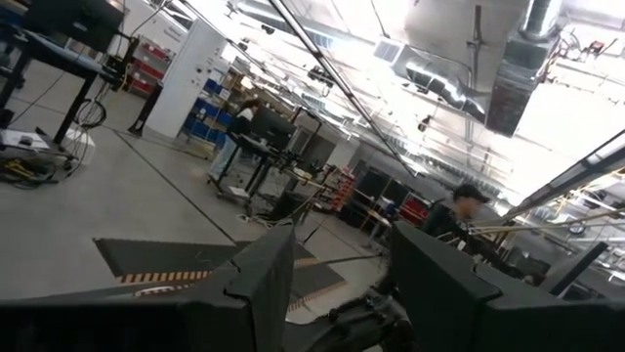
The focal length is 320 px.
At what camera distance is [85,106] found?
305.2 centimetres

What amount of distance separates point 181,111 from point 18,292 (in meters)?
4.197

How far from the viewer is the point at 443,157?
5.193 m

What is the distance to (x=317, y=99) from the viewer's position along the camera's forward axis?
217.95 inches

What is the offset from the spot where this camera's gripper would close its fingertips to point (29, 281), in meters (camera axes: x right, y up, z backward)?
(-1.512, -0.517, -1.536)

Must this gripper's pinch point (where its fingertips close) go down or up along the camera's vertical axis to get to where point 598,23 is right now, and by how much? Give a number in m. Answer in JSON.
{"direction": "up", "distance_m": 1.102}

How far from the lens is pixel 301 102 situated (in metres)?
5.655

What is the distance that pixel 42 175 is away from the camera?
260.2 centimetres

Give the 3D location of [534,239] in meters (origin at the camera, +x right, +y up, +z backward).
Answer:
(3.259, -0.891, -4.650)

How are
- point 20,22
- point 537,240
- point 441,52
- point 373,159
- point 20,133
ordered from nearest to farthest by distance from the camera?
point 20,22 < point 20,133 < point 441,52 < point 537,240 < point 373,159

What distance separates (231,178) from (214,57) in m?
2.092

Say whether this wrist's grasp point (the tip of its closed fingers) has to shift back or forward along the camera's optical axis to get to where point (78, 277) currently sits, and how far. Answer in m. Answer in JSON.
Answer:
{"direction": "forward", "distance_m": 1.729}

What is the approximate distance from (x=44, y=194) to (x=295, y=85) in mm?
4012

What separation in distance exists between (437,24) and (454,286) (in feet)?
12.185

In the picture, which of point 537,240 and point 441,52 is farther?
point 537,240

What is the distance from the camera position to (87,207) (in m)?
2.543

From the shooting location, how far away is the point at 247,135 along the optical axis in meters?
4.658

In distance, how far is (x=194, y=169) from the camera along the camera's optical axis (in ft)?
16.582

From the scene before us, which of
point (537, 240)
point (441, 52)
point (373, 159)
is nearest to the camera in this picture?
point (441, 52)

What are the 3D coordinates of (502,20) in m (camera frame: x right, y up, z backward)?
(1.605, 1.363, -2.682)

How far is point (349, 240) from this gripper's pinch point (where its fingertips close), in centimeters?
572.5

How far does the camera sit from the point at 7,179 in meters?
2.328

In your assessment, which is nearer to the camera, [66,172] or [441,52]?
[66,172]

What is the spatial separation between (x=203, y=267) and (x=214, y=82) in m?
3.814

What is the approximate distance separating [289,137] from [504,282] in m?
4.781

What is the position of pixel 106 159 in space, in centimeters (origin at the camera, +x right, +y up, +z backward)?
(-241.5, 22.2, -363.2)

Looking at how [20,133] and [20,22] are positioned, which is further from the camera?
[20,133]
